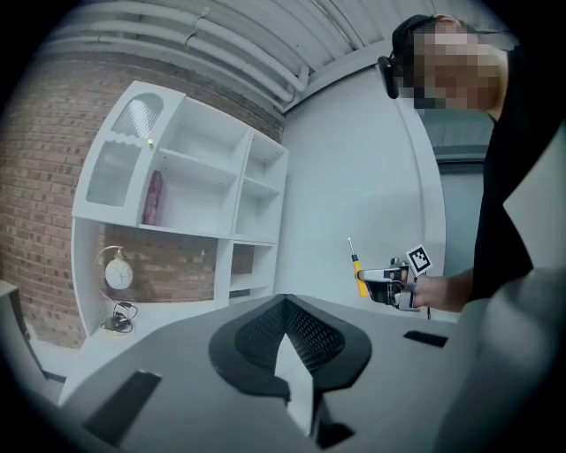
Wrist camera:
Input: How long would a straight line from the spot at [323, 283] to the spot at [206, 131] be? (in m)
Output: 1.226
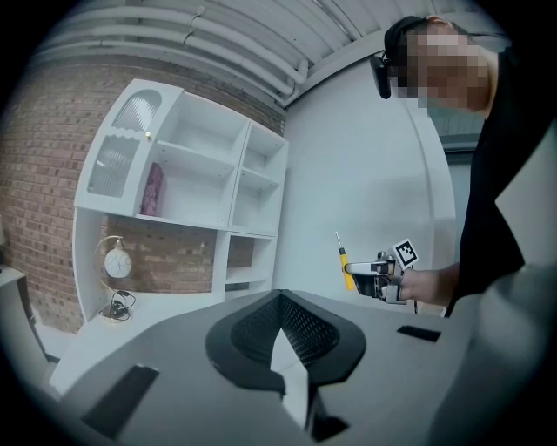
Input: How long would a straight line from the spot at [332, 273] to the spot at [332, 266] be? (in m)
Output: 0.039
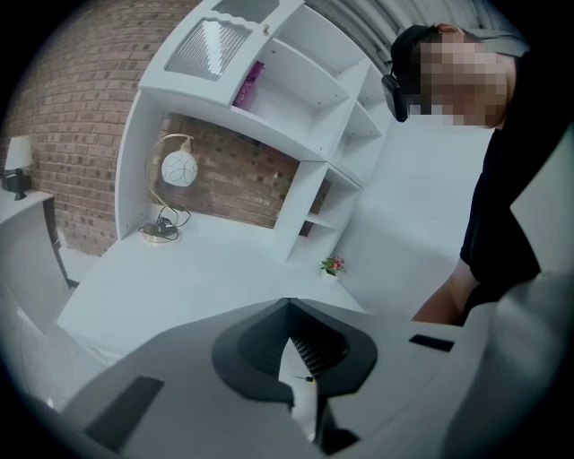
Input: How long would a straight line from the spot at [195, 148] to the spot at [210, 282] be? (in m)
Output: 0.633
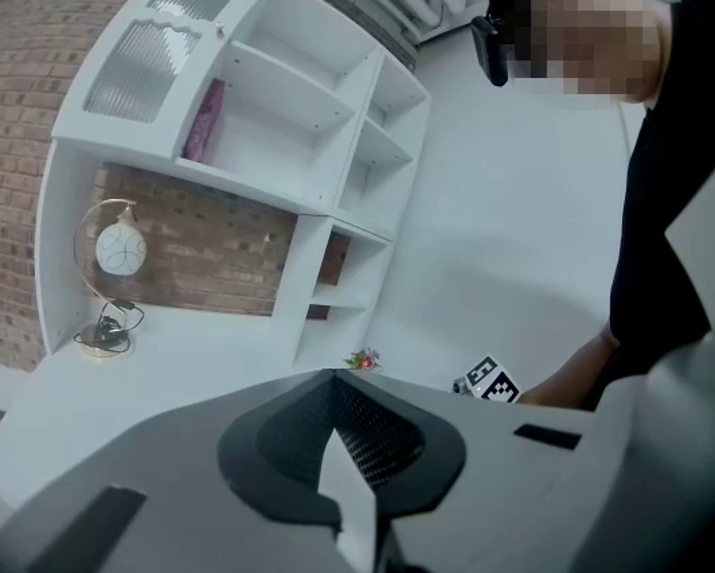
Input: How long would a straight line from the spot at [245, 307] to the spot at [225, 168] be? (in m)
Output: 0.554
